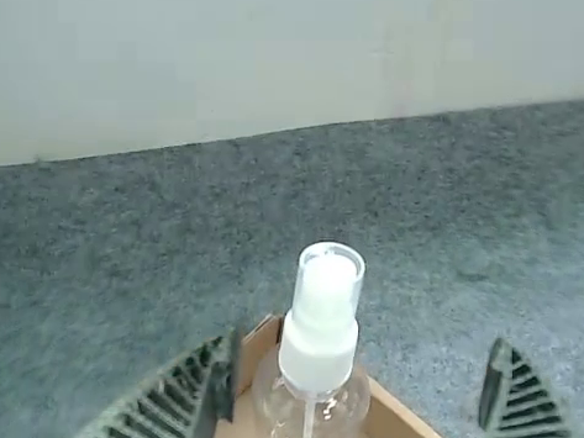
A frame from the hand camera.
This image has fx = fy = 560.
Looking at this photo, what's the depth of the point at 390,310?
30.6 centimeters
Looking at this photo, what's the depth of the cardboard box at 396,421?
23.4 centimeters
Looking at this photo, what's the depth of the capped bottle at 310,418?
18.1 centimeters
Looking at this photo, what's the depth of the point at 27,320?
29.7 centimeters
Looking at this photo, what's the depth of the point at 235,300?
30.6 centimeters
